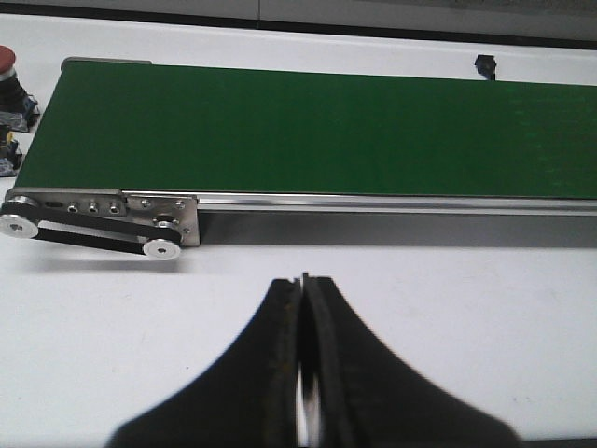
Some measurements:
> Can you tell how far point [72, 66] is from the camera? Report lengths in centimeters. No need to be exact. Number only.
41
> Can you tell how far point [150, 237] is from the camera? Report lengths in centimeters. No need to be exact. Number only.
34
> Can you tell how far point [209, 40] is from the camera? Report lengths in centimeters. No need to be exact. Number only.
58
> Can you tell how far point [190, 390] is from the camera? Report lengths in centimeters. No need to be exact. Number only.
7
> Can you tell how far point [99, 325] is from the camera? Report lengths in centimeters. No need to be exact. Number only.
34
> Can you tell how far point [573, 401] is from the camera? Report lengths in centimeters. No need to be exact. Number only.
34
